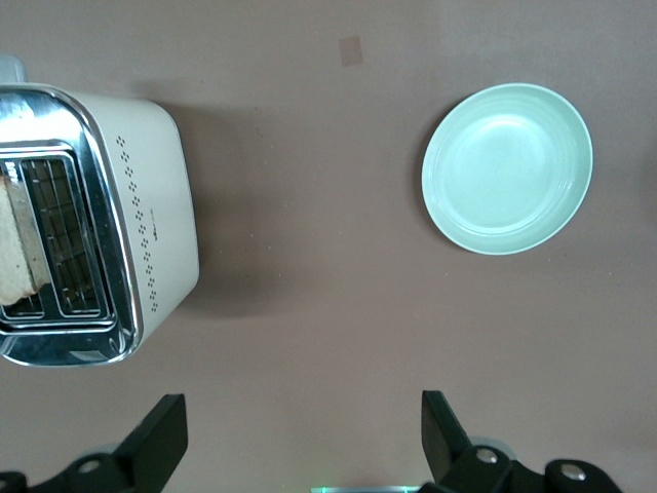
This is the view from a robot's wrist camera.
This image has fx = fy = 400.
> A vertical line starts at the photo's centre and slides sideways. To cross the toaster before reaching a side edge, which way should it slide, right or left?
left
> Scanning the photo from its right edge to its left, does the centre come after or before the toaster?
before
